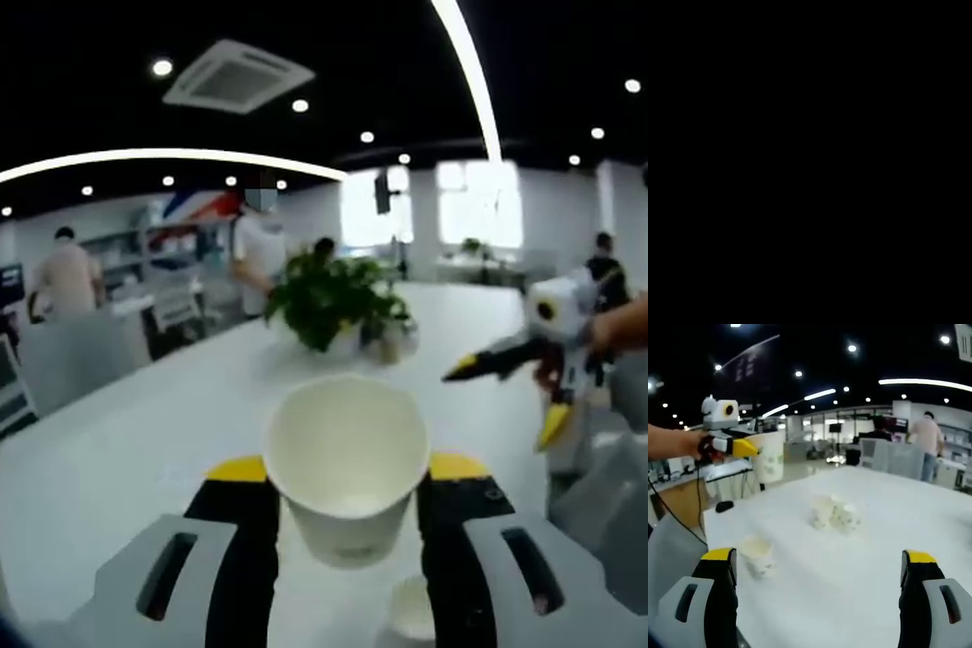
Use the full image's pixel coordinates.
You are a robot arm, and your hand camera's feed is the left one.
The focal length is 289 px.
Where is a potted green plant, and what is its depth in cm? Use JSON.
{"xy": [331, 300], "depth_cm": 68.5}
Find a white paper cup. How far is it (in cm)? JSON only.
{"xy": [347, 456], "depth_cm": 12.6}
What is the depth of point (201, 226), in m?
4.642
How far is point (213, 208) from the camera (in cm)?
515.6
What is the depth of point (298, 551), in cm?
28.5
